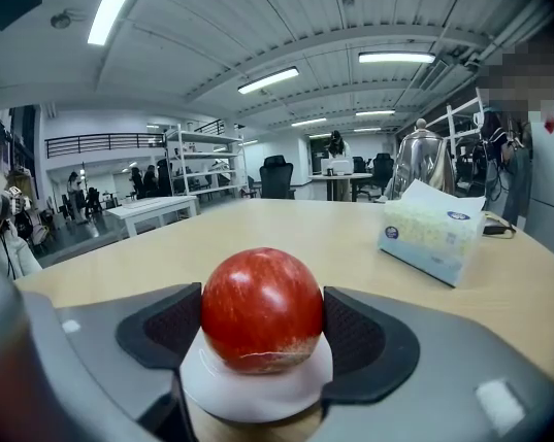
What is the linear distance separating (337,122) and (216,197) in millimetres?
5013

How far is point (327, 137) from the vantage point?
5.022 metres

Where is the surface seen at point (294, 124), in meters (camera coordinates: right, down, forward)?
(0.646, -3.270, 4.788)

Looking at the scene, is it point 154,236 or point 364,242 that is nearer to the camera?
point 364,242

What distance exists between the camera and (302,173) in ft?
17.357

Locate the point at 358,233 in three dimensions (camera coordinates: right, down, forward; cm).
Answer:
(16.7, 2.6, 30.7)

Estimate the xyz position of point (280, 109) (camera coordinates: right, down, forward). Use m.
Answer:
(0.153, -3.383, 4.153)

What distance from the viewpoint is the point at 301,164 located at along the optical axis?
203.53 inches

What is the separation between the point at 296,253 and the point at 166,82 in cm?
372.3

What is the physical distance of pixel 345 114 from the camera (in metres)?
4.483

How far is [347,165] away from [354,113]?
385.1 cm

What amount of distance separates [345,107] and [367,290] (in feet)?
19.423

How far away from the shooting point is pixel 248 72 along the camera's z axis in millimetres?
2002

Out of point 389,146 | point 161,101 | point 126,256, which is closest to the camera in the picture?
point 126,256

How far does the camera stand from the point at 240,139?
3.774m

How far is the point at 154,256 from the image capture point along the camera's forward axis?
0.865 feet

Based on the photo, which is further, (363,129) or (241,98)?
(363,129)

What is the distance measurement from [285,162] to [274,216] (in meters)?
1.895

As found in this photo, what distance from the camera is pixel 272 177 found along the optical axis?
87.16 inches

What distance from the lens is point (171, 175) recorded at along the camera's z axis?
2823 millimetres

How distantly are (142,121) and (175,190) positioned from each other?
6.153 meters

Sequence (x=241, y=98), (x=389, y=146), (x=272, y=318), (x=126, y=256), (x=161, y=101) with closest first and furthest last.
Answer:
(x=272, y=318) < (x=126, y=256) < (x=161, y=101) < (x=241, y=98) < (x=389, y=146)

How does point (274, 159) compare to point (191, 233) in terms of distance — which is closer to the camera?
point (191, 233)
